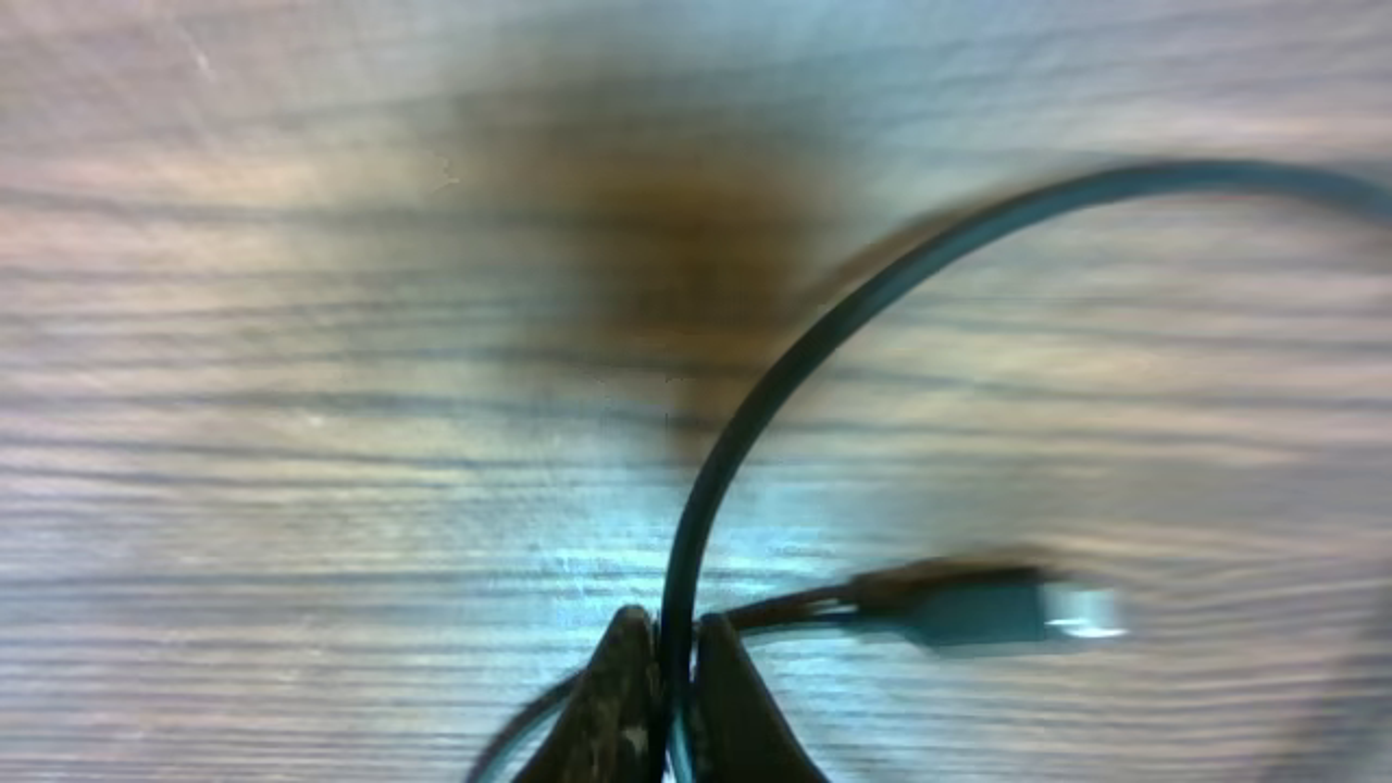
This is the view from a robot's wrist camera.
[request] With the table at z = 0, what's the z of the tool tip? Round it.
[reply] around 3 cm
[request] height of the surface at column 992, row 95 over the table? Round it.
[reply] around 0 cm
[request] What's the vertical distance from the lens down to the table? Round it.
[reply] around 11 cm
